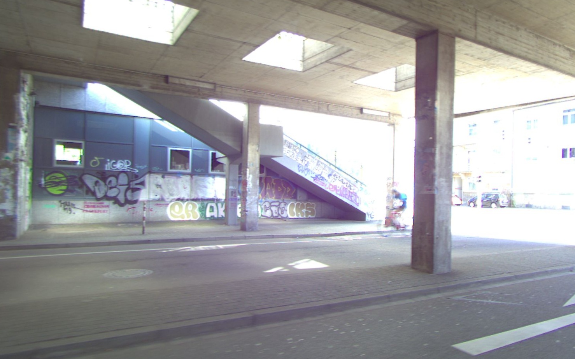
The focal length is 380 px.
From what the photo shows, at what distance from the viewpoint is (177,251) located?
8797 millimetres

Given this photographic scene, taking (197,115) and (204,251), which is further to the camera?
(197,115)

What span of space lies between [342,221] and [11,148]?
469 inches

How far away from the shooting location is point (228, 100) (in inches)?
678

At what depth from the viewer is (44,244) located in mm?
9766

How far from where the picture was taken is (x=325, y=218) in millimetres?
17537

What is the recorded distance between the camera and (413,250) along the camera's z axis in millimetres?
6755

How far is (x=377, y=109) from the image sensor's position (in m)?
16.7

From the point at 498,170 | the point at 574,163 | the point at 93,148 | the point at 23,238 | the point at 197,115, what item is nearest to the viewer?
the point at 23,238

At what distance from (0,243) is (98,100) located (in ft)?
22.4

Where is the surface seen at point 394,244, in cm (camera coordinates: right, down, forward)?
(288, 168, 1024)

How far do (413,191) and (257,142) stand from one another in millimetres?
8538

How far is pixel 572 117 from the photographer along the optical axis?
129 ft

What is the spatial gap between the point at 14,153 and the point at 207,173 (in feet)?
24.3

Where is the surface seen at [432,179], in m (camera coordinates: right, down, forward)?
(2.48, 0.00, 6.52)

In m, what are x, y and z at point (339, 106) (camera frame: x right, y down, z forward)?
(2.13, -2.86, 15.72)

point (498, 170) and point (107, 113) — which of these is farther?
point (498, 170)

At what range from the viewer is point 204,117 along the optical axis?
13.5 meters

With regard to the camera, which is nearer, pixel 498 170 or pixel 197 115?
pixel 197 115

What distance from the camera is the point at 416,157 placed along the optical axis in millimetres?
6733

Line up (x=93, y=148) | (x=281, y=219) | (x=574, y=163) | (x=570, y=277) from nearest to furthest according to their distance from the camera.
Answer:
(x=570, y=277) → (x=93, y=148) → (x=281, y=219) → (x=574, y=163)

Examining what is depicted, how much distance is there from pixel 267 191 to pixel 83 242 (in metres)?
9.21

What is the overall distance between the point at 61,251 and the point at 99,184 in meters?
6.46
